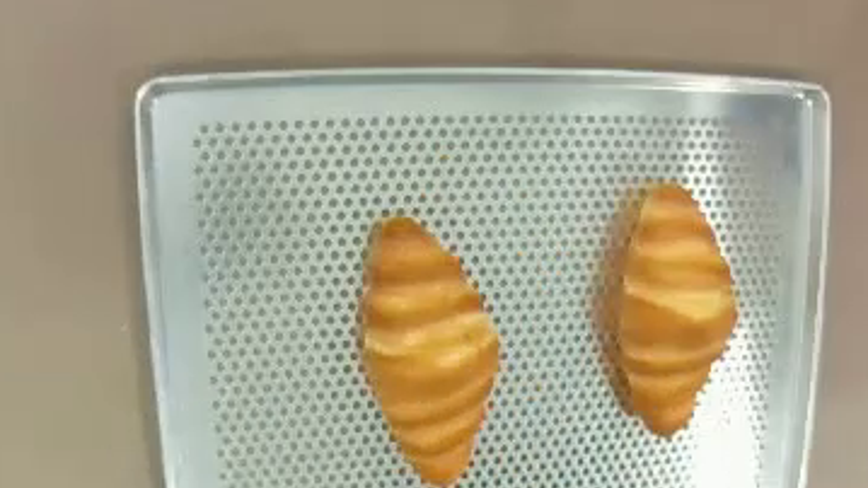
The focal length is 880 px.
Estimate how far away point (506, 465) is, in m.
0.51
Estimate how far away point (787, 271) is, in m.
0.52
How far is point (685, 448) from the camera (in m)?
0.53
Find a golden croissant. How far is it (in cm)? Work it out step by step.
Position in the image: (429, 334)
Edges: (374, 228), (473, 449)
Span in the image = sqrt((473 - 374)**2 + (449 - 228)**2) = 242 px
Real span ~ 12.8 cm
Depth = focal length * real span / span in the image = 880 * 12.8 / 242 = 46.5 cm
